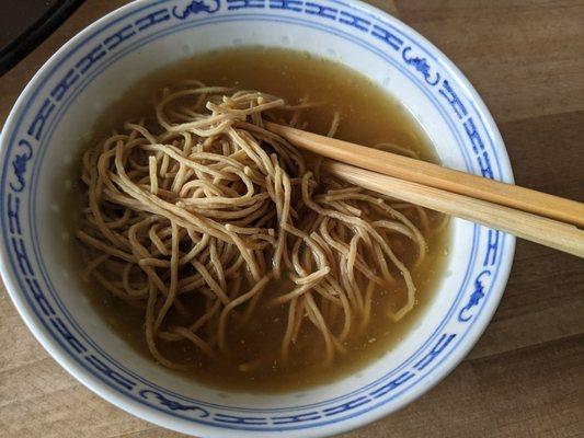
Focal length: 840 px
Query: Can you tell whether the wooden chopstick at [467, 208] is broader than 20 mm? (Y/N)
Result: N
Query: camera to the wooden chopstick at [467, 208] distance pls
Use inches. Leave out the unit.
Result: 11.3
